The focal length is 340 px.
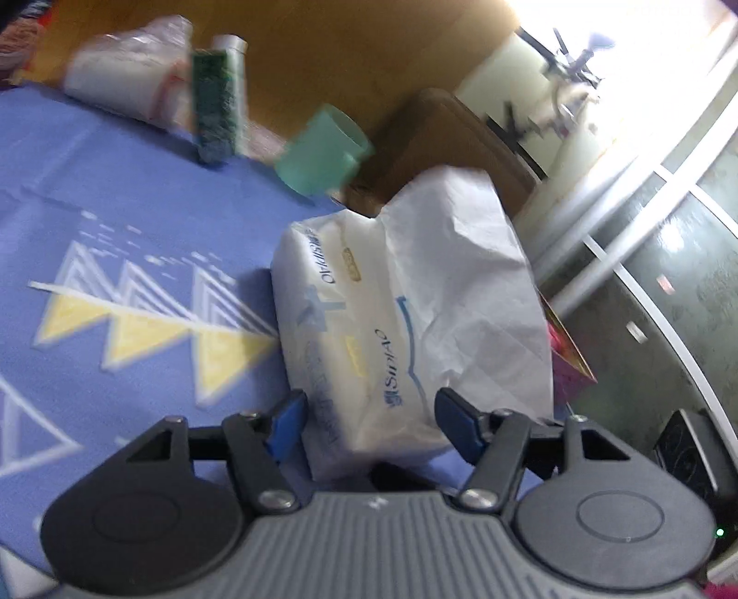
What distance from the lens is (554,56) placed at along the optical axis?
414 millimetres

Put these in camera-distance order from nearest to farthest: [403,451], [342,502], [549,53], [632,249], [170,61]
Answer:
[342,502]
[403,451]
[170,61]
[549,53]
[632,249]

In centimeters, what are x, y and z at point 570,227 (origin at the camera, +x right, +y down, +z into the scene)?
(46.4, -21.2, 71.0)

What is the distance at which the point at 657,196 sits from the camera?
1.772ft

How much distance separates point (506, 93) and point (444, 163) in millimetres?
181

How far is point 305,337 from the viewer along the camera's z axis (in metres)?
0.155

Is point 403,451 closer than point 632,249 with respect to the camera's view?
Yes

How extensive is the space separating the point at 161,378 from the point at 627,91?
92.9 cm

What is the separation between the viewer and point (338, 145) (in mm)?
354

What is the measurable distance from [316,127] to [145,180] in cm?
21.4

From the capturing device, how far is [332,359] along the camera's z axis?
0.466 feet

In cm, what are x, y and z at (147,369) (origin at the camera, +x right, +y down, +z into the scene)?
(-10.4, 2.4, 12.8)

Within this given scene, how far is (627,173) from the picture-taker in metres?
0.611

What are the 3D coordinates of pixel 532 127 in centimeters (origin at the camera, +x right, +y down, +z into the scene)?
(28.8, -35.0, 51.7)

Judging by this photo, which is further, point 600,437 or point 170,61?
point 170,61

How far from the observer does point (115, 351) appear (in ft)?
0.395

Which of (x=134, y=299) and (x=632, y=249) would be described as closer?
(x=134, y=299)

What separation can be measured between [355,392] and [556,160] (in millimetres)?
712

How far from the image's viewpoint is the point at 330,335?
148mm

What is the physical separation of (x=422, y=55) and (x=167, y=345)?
496 mm

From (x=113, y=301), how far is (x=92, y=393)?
0.176 ft

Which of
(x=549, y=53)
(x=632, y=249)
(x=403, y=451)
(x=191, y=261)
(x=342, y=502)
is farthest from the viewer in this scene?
(x=632, y=249)

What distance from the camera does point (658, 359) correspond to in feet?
1.575
